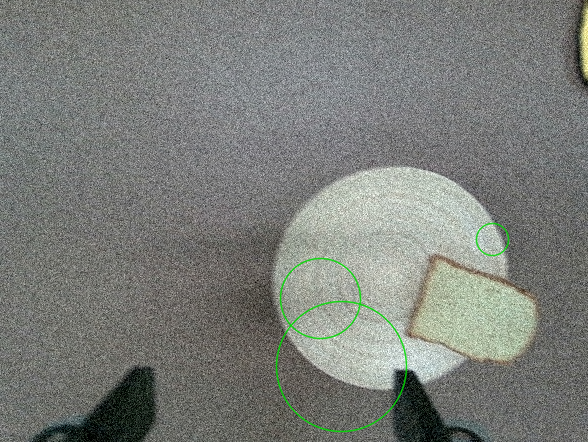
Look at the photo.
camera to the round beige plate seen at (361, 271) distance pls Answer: 54.0 cm.
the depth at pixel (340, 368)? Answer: 54.3 cm from the camera.
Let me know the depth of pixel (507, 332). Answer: It's roughly 49.0 cm from the lens.
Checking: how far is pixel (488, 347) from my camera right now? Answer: It's roughly 49.9 cm from the lens.
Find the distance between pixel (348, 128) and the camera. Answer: Close to 51.9 cm.
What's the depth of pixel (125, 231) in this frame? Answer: Maybe 54.7 cm.
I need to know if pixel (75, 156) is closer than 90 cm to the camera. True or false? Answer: True
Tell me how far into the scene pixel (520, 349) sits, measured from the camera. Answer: Roughly 48.9 cm from the viewpoint.
